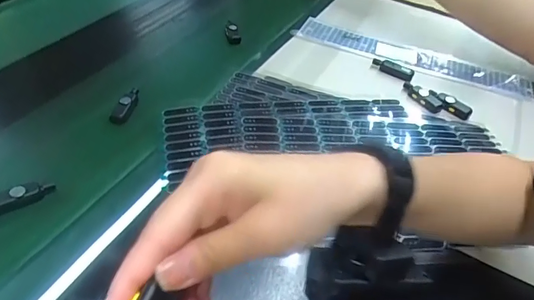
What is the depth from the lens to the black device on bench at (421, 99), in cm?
52.2
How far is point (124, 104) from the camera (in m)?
0.466
